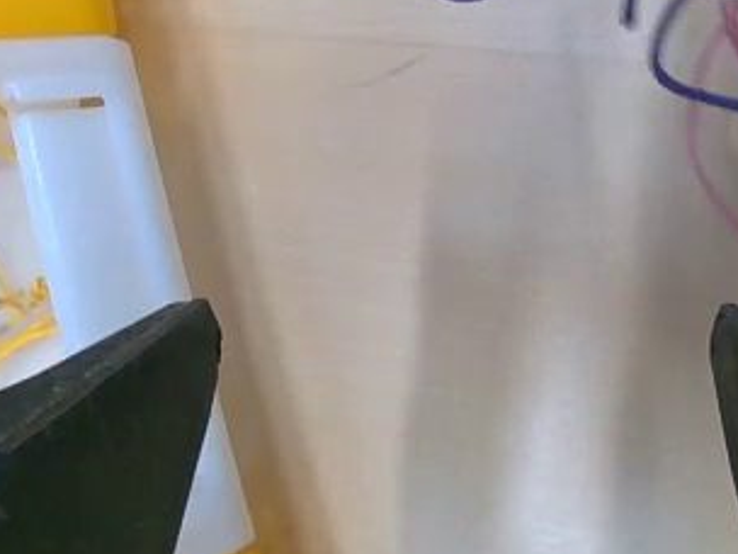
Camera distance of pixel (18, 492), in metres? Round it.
0.10 metres
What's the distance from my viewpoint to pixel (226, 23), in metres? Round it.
0.25 metres
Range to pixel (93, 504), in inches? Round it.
5 inches
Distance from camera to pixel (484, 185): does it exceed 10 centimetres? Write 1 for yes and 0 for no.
1
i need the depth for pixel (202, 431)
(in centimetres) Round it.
15 centimetres
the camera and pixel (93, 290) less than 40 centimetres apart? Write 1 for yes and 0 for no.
1
